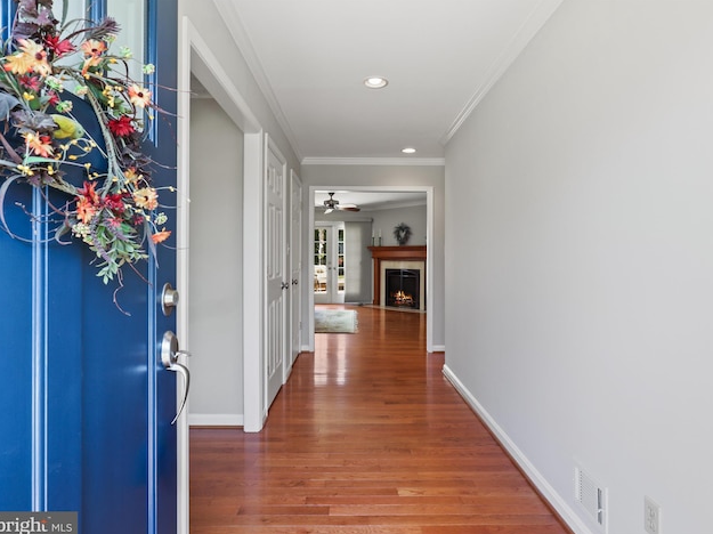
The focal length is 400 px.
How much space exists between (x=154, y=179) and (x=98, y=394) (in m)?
0.54

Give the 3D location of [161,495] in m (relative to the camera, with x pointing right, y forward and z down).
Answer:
(-0.52, 1.07, 0.61)

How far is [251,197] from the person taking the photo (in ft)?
8.56

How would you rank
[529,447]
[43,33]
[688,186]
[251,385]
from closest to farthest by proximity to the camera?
[43,33], [688,186], [529,447], [251,385]

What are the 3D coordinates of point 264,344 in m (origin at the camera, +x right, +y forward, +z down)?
(-0.64, 2.77, 0.53)

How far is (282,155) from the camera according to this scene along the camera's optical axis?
347 centimetres

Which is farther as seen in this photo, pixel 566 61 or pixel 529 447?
pixel 529 447

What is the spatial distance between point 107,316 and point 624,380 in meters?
1.55

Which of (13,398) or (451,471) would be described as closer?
(13,398)

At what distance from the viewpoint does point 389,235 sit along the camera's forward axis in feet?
29.9

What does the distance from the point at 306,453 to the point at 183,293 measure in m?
1.45

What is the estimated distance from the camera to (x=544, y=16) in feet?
6.24

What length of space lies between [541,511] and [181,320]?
1781mm

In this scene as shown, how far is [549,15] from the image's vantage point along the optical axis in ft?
6.18

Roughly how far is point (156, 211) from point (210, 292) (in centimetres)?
169

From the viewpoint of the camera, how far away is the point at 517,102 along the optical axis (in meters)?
2.27

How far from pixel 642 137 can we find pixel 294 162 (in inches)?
139

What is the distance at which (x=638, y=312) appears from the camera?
1.31 metres

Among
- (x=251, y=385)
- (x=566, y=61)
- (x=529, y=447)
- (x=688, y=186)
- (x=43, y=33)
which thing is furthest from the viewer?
(x=251, y=385)

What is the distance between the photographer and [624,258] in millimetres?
1366

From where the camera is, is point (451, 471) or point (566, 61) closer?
point (566, 61)

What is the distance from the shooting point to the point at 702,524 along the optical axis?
1.09 meters

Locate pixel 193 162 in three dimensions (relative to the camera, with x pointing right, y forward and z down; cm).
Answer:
(-109, 269, -70)
